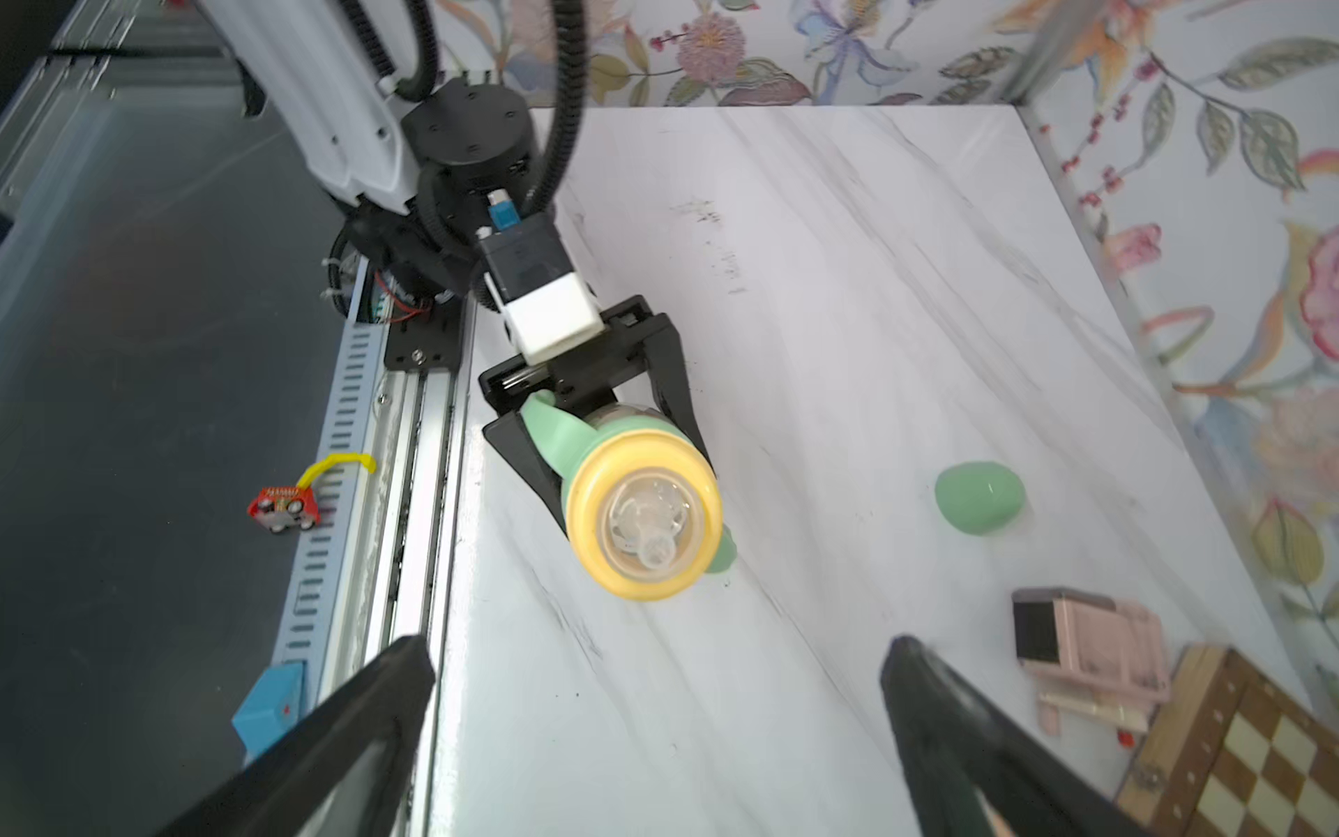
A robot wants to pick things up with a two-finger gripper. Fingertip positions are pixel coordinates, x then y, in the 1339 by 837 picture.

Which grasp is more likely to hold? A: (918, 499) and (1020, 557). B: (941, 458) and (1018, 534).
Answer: B

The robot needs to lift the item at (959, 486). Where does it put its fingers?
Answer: [[935, 472], [1020, 519]]

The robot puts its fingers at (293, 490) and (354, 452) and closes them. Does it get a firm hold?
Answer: No

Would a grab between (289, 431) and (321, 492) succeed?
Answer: No

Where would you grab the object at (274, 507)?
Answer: [[294, 477], [329, 529]]

